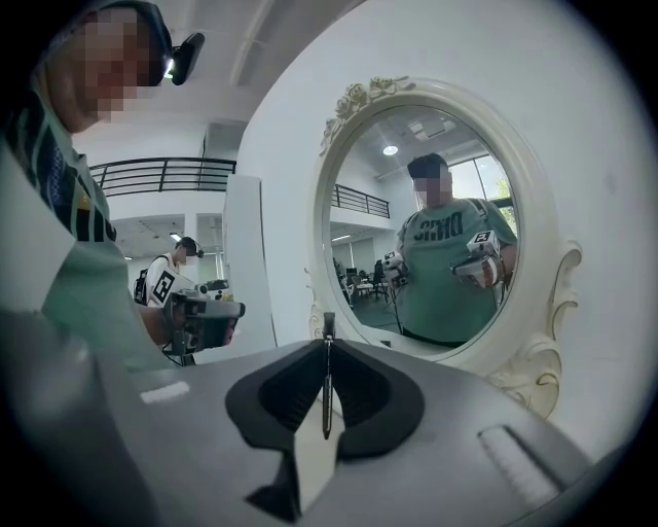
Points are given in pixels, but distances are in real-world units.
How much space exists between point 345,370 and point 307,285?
43.4cm

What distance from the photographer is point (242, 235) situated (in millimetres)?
980

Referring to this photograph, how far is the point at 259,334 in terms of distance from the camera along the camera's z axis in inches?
40.20

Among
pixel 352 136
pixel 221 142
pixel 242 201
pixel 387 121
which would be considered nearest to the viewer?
pixel 387 121

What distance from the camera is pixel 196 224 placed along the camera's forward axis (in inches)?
89.67

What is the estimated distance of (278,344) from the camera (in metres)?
1.080

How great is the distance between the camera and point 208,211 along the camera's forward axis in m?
2.375

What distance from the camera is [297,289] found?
68.6 cm

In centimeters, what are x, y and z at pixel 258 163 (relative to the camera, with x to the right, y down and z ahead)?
(-60.8, -84.4, 113.3)

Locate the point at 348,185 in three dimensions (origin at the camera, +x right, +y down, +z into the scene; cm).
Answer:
(5.0, -20.9, 40.1)

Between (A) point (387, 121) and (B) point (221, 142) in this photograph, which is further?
(B) point (221, 142)

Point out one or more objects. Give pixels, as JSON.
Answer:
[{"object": "thin dark stick", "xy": [327, 403]}]

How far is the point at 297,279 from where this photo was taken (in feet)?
2.210

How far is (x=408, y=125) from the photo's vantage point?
0.247 meters

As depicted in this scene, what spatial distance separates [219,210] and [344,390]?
11.023ft

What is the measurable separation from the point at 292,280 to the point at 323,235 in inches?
13.45

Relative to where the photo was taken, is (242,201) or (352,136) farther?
(242,201)

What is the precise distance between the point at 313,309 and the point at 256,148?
1.557 metres
